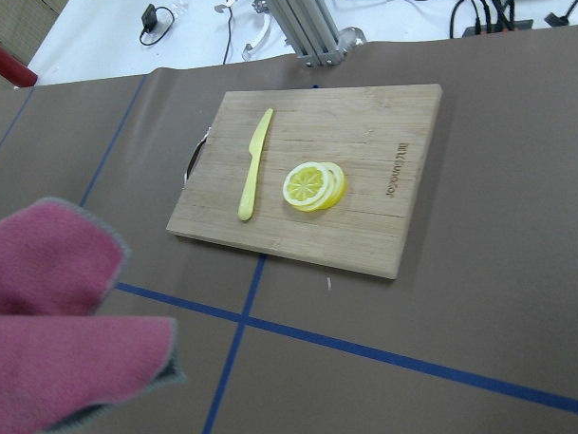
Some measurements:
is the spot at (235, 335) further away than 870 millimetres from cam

No.

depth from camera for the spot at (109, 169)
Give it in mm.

769 millimetres.

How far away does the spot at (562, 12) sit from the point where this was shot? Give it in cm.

56.2 centimetres.

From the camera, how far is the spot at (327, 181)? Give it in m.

0.499 metres.

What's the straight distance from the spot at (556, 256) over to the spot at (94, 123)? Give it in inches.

31.8 inches.

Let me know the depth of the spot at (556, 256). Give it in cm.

39.1 centimetres.

